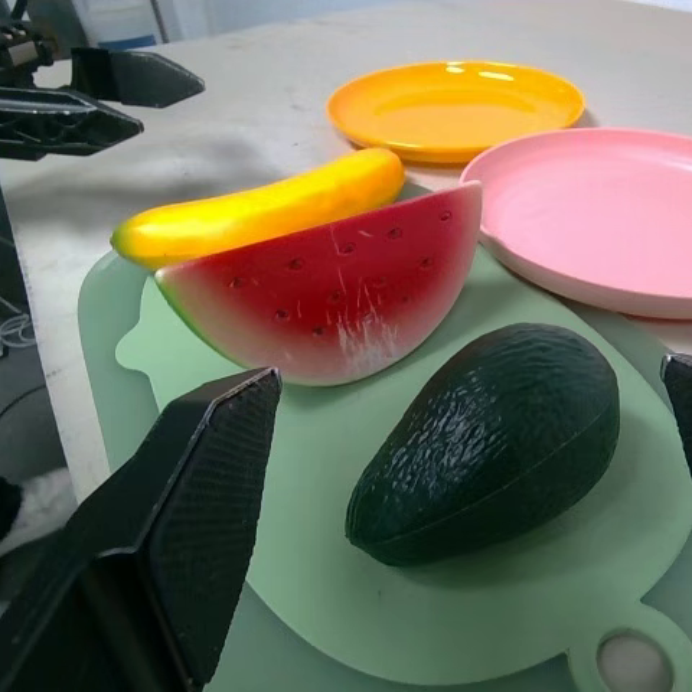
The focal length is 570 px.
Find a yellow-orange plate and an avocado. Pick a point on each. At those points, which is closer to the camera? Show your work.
Yellow-orange plate: at (431, 111), depth ≈ 45.3 cm
Avocado: at (508, 436), depth ≈ 14.7 cm
Compare the depths: 14.7 < 45.3
Closer: avocado
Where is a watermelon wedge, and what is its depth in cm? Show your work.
Pixel: (326, 303)
Edge pixels: (204, 339), (471, 265)
Size in pixels = √((471 - 204)² + (339 - 265)²) = 277 px
Actual size ≈ 11.0 cm
Depth = focal length × actual size / size in pixels = 570 × 11.0 / 277 = 22.6 cm
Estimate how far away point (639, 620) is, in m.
0.14
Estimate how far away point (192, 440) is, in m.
0.07
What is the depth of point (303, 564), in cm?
15.7
